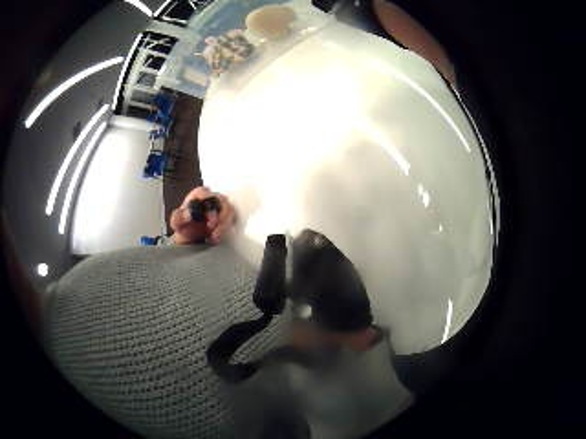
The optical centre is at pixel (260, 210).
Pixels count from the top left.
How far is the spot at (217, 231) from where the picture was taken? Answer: approx. 23.7 cm
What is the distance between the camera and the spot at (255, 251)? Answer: approx. 20.8 cm
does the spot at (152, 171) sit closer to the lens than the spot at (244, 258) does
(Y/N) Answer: N
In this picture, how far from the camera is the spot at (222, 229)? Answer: approx. 23.9 cm
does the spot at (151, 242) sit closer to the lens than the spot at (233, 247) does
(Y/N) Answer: N
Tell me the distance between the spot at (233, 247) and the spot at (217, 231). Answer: approx. 4.2 cm
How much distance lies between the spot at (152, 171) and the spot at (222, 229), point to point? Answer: approx. 329.0 cm
